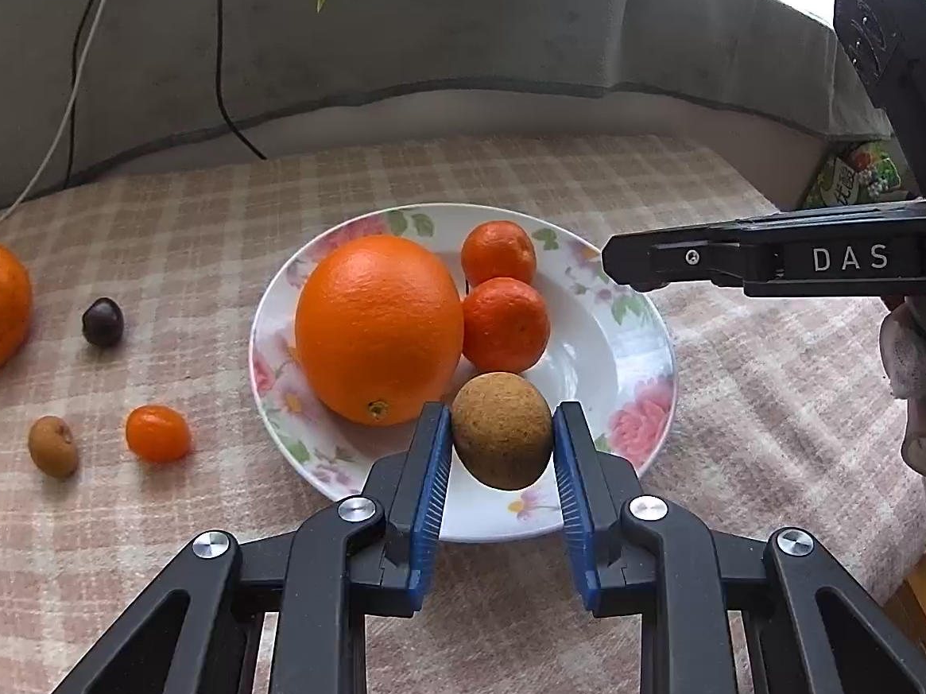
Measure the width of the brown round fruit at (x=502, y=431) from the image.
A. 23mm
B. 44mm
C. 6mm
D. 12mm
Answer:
A. 23mm
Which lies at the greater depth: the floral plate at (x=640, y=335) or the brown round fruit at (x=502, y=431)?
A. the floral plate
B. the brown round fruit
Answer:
A. the floral plate
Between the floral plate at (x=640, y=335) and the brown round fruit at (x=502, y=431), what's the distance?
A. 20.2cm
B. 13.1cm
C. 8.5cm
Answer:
B. 13.1cm
